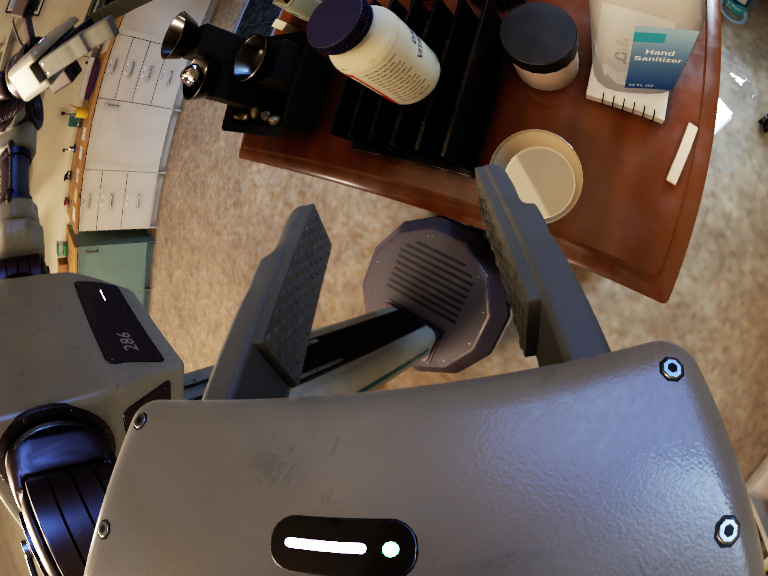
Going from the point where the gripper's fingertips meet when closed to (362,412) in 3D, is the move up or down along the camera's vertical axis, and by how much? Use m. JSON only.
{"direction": "down", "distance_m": 0.054}

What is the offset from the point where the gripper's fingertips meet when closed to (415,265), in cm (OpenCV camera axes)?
(9.6, -3.6, 99.5)

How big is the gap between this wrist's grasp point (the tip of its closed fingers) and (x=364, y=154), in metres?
0.324

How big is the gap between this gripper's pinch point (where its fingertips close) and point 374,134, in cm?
24.4

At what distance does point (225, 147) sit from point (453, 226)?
1716 mm

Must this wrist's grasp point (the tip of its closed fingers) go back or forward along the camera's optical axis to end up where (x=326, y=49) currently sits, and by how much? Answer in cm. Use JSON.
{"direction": "forward", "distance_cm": 7.5}

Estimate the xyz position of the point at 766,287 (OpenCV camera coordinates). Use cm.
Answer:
(131.0, -0.2, 69.6)

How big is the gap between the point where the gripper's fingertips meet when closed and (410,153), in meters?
0.258

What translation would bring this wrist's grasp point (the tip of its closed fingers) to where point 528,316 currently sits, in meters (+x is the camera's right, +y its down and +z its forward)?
(0.026, 0.043, -0.067)

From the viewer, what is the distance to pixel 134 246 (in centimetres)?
255.0

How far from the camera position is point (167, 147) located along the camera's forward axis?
2464 mm

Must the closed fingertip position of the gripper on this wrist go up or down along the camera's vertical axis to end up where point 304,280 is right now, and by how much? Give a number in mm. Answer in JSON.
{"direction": "down", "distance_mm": 34}

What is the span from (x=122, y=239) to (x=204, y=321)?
1.205m

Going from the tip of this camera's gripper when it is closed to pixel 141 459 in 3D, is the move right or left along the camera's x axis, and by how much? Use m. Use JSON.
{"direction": "left", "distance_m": 0.051}

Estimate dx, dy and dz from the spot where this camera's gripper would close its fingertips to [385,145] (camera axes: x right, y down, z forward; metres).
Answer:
(-0.004, -0.123, 0.232)

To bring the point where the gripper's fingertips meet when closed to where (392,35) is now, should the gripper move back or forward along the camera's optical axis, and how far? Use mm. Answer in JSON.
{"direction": "forward", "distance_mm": 81}

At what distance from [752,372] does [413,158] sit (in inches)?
55.01

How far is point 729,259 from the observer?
77.7cm

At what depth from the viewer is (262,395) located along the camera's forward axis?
85 millimetres

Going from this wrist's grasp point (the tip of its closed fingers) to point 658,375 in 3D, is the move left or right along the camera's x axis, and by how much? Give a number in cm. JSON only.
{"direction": "right", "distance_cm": 3.2}
